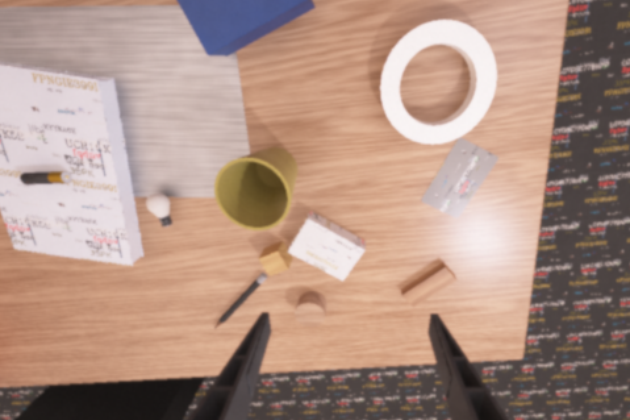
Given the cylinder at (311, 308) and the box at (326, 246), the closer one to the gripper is the box.
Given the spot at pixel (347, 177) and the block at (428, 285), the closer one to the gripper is the spot at pixel (347, 177).
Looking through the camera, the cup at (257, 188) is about 38.9 cm away.
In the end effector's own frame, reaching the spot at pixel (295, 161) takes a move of 6.5 cm to the left, 0.4 cm up and 26.9 cm forward.
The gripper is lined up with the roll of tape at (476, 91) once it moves 12.5 cm to the right and 8.2 cm up.
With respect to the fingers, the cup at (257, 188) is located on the left.
